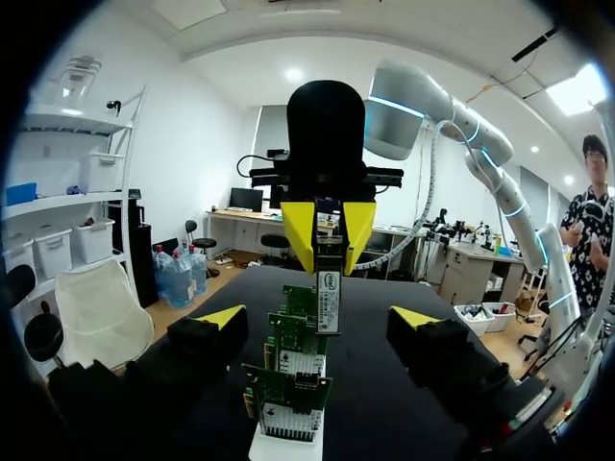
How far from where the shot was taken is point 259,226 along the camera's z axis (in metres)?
3.24

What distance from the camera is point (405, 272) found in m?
2.58

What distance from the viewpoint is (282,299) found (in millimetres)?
517

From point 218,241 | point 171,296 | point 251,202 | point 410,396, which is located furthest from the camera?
point 251,202

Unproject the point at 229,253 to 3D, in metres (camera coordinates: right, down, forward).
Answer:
(-1.467, 0.304, 3.160)

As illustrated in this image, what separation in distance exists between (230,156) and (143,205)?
175.4 centimetres

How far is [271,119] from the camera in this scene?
293.4cm

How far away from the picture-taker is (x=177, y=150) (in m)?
1.78

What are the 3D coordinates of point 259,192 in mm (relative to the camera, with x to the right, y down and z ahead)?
(-917, -684, 3127)

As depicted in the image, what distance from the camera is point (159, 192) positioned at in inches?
65.21

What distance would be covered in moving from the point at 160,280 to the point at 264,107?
121.76 inches

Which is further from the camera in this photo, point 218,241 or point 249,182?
point 249,182

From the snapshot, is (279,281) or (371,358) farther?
(279,281)

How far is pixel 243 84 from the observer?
207.9cm

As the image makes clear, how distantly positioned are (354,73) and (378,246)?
7.754ft

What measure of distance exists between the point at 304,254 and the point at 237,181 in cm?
349.8

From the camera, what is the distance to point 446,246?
1840 mm
